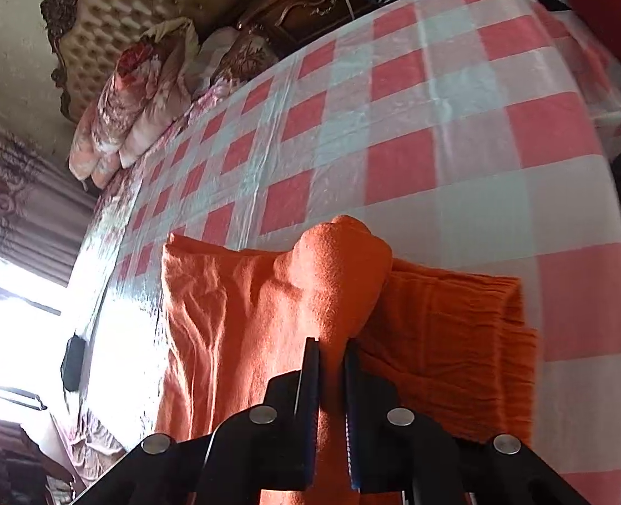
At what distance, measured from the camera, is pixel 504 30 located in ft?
0.71

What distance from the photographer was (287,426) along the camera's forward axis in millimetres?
74

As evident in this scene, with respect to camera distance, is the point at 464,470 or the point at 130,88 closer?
the point at 464,470

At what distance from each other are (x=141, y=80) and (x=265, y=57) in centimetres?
50.1

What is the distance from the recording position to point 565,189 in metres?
0.15

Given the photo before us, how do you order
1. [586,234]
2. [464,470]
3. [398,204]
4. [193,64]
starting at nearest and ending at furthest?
[464,470], [586,234], [398,204], [193,64]

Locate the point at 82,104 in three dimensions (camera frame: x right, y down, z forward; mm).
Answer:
(-1698, -1102, 1953)

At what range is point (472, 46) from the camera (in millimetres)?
232

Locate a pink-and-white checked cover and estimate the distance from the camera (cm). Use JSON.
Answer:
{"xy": [439, 118], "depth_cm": 23.0}

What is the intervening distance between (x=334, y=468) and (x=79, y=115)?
2.92 m

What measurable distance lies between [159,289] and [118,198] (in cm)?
135.6

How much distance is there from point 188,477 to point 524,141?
0.763ft

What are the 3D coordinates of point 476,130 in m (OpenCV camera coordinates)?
(0.111, -0.084, 0.204)

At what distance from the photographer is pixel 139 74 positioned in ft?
3.58

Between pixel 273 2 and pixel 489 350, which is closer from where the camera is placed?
pixel 489 350

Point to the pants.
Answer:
(271, 296)

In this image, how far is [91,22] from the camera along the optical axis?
4.193 feet

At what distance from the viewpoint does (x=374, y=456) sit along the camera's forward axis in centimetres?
6.6

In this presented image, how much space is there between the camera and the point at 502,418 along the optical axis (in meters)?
0.12
